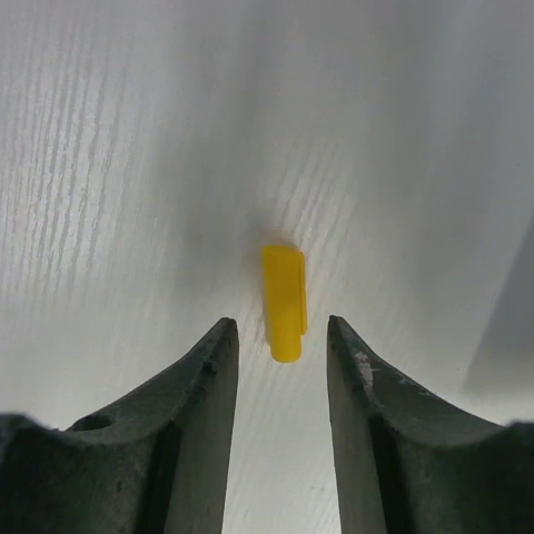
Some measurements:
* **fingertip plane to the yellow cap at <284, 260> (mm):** 24
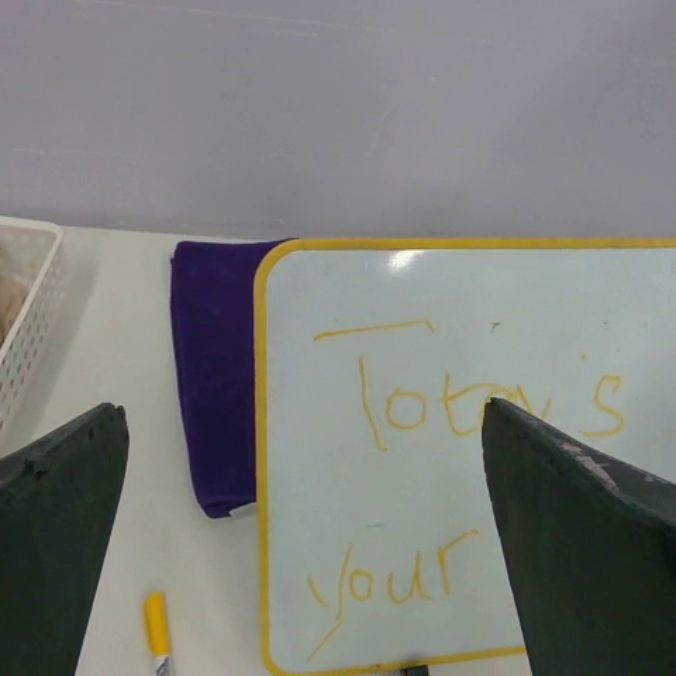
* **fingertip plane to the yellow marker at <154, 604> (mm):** 45
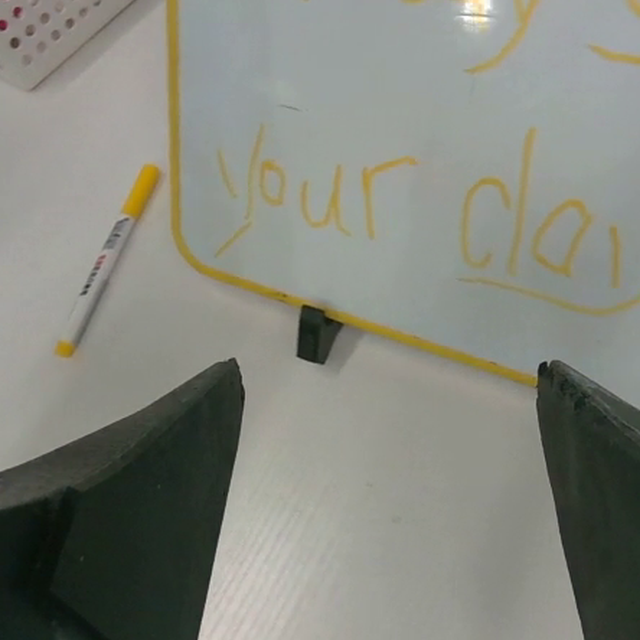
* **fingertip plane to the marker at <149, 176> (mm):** 253
